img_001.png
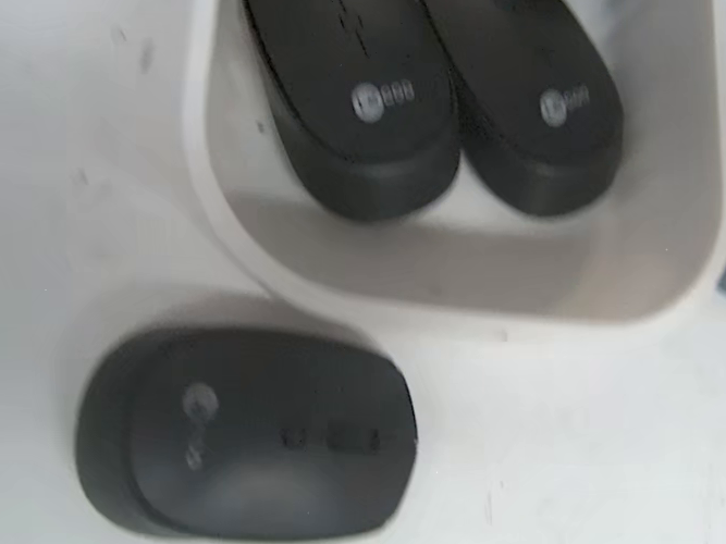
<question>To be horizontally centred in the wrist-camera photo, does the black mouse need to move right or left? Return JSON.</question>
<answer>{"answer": "right"}</answer>
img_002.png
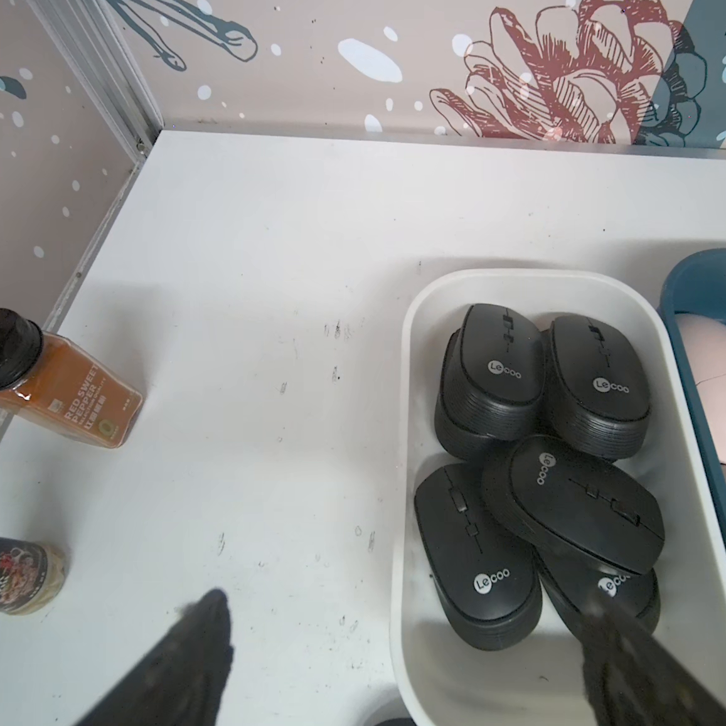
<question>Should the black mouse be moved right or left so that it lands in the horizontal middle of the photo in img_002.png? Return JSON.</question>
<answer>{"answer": "left"}</answer>
